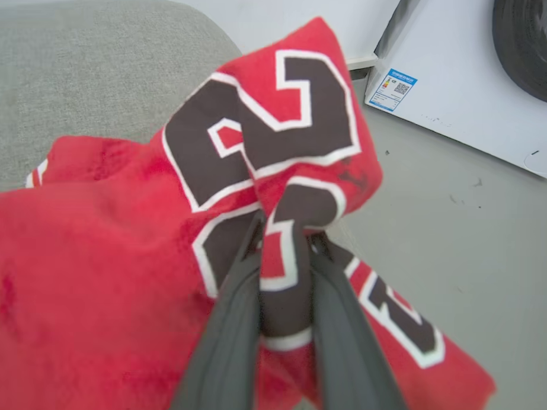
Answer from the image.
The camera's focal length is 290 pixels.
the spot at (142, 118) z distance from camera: 20.8 cm
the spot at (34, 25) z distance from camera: 23.9 cm
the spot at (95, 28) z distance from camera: 25.3 cm
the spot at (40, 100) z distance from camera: 19.7 cm
